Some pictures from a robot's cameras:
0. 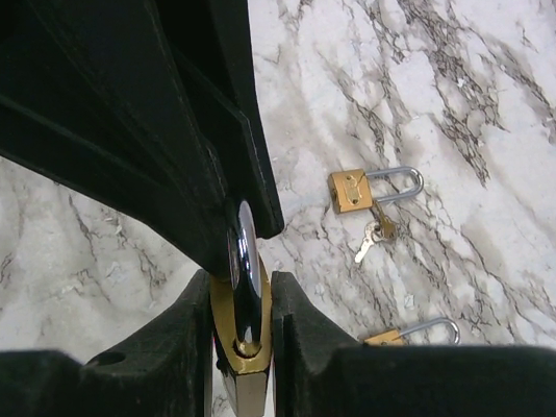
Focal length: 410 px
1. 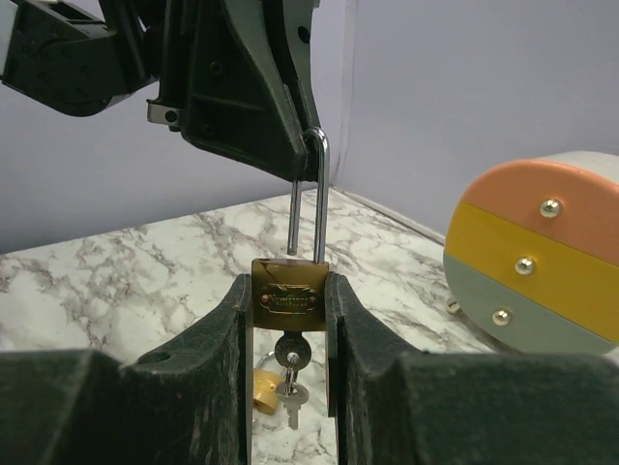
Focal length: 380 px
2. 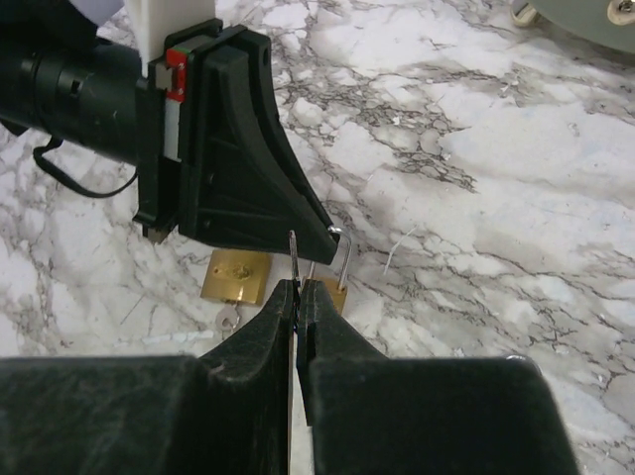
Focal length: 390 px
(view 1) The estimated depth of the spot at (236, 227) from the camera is 75.1 centimeters.
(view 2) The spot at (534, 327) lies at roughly 23.1 centimeters from the camera.
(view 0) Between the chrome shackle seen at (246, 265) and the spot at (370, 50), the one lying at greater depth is the spot at (370, 50).
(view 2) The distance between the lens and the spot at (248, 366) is 7.1 centimeters.
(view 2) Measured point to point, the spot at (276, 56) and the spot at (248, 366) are 39.1 centimeters apart.
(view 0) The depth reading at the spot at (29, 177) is 26.7 centimeters.
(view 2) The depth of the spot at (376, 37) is 37.0 centimeters.
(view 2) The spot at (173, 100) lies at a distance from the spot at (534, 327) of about 22.9 centimeters.
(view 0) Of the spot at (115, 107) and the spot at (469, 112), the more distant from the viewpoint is the spot at (469, 112).
